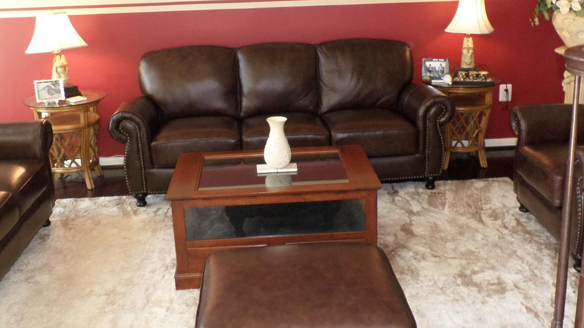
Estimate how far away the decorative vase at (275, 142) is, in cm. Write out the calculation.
Opposite edges: (277, 116), (277, 168)
Physical size ≈ 27.5 cm
Size in pixels = 168 - 116 = 52 px
Focal length ≈ 670 px
Distance = focal length · physical size / size in pixels = 670 · 27.5 / 52 = 354.3 cm
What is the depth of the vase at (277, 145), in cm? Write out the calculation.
Opposite edges: (277, 116), (277, 168)
Physical size ≈ 27.7 cm
Size in pixels = 168 - 116 = 52 px
Distance = focal length · physical size / size in pixels = 670 · 27.7 / 52 = 356.9 cm
